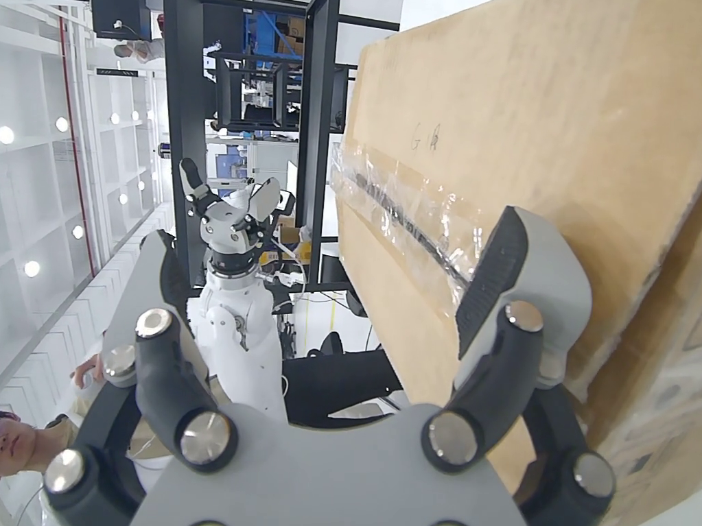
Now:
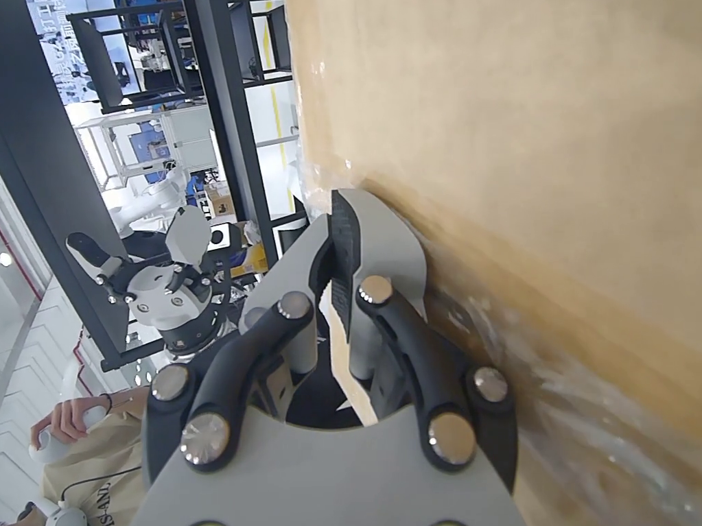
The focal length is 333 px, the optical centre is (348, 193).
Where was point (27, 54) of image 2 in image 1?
[199, 75]
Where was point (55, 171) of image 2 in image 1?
[193, 151]
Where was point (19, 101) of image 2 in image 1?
[190, 102]
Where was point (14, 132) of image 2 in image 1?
[185, 118]
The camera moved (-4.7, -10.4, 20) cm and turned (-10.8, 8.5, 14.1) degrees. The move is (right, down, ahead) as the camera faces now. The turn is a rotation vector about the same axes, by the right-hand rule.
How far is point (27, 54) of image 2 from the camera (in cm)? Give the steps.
In image 1: (199, 75)
Lens distortion: too large to triangulate
Depth by eye ≈ 54.4 cm
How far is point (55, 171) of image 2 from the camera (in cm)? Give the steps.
In image 1: (193, 151)
Lens distortion: too large to triangulate
Depth by eye ≈ 55.0 cm
